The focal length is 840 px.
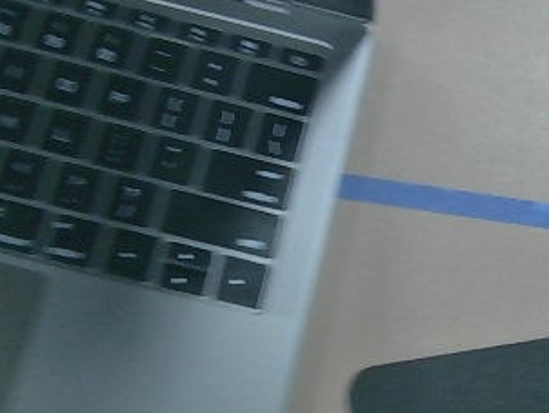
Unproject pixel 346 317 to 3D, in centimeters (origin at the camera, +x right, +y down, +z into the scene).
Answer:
(2.5, 3.9, 29.4)

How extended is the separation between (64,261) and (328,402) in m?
0.101

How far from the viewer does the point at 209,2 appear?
330 mm

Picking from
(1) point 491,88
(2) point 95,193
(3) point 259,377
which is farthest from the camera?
(1) point 491,88

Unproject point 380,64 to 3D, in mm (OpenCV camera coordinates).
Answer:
(41, -54, 329)

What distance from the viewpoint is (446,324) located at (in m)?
0.292

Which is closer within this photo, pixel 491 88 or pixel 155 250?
pixel 155 250

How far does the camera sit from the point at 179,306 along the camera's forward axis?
289mm

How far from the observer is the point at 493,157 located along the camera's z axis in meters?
0.314

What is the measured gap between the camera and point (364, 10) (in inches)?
12.33

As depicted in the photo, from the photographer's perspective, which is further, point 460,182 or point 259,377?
point 460,182

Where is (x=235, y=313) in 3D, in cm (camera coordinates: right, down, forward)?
(-1.3, 3.6, 28.8)

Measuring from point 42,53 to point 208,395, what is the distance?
138 millimetres

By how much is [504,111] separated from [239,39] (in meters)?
0.103

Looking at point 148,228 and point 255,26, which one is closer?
point 148,228

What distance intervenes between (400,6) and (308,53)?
0.149ft

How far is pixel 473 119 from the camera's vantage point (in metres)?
0.319

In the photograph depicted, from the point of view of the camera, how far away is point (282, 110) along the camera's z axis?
31.4 cm

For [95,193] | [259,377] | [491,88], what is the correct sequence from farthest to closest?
[491,88], [95,193], [259,377]

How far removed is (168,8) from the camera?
330 millimetres

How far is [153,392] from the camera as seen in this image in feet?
0.918

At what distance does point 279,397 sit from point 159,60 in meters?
0.130

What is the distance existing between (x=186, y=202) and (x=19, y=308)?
2.56 inches
